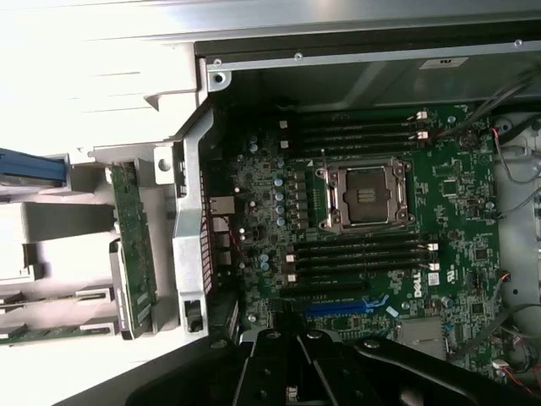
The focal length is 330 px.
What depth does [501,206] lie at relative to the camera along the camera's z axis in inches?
14.36

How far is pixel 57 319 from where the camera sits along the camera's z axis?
364 mm

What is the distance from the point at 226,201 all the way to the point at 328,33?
177 mm

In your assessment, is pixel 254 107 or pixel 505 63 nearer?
pixel 505 63

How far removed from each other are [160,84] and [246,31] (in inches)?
2.41

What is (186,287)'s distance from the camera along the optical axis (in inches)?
8.04

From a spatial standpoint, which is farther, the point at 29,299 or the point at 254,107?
the point at 29,299

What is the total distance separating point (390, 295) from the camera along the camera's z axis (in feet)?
1.171

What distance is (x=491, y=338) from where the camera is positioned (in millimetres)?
358

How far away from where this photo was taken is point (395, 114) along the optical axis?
352 millimetres

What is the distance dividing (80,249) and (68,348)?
0.371ft

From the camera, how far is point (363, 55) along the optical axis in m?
0.205

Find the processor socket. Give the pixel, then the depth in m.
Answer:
[366,196], 0.352 m

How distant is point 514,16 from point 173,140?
0.227 metres

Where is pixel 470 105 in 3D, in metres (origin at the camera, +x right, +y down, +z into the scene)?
(0.216, -0.109, 0.354)

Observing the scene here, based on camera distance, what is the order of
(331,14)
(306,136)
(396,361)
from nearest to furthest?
(396,361) < (331,14) < (306,136)

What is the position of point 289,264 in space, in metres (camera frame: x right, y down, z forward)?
(0.021, 0.059, 0.343)

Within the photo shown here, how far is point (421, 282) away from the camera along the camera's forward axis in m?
0.357
